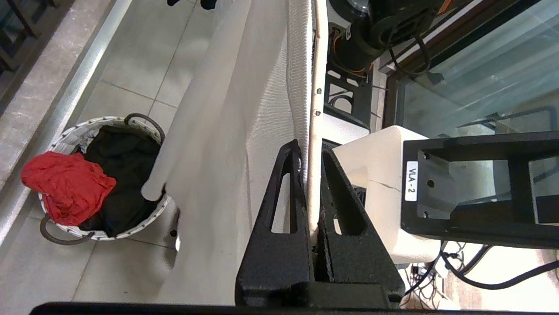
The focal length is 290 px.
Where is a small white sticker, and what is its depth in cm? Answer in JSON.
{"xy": [410, 196], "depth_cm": 27.5}
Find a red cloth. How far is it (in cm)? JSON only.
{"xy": [61, 175], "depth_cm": 75.0}
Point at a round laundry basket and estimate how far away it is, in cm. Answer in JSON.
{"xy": [74, 137], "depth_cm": 82.5}
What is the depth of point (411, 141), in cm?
29.2
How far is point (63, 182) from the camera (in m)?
0.750
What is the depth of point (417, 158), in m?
0.282
